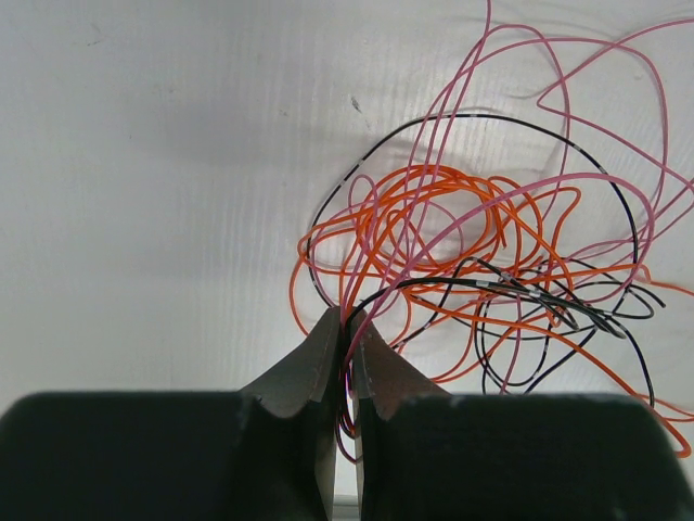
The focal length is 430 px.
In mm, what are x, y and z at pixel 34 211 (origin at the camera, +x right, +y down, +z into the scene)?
(-150, -29, 212)

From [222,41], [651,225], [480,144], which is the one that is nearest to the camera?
[222,41]

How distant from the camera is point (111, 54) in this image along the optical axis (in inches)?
7.21

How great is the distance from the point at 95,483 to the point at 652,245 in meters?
0.281

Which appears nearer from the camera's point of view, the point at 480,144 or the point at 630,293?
the point at 480,144

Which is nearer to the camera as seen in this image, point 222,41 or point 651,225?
point 222,41

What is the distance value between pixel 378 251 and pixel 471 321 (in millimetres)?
74

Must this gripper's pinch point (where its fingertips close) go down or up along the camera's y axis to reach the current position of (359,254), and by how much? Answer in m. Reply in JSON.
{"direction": "up", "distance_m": 0.025}

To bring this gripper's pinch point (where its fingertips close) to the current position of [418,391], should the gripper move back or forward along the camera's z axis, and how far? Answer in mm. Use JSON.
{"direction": "back", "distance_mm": 73}

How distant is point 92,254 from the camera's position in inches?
8.81

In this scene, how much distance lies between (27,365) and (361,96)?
0.803 feet

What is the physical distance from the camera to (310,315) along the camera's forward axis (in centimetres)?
24.4

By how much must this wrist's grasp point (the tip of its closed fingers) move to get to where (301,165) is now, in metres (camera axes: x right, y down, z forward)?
(-0.014, -0.067, 0.057)

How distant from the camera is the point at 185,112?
0.638ft

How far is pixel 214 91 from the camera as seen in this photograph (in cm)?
19.1

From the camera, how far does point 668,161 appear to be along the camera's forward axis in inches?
8.23

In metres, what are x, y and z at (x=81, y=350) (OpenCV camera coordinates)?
(-0.148, 0.047, 0.250)

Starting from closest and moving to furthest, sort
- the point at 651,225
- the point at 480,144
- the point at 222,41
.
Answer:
the point at 222,41 < the point at 480,144 < the point at 651,225

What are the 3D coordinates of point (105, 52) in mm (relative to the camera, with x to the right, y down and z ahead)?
(-99, -94, 183)

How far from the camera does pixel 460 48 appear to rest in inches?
7.29

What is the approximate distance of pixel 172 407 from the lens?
3.3 cm

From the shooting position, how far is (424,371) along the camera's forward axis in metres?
0.265

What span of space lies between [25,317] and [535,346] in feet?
0.982

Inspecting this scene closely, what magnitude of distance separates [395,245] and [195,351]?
133mm

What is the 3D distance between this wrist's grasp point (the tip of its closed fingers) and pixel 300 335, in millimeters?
105

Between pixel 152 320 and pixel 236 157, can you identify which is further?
pixel 152 320

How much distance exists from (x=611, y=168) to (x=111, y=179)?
250mm
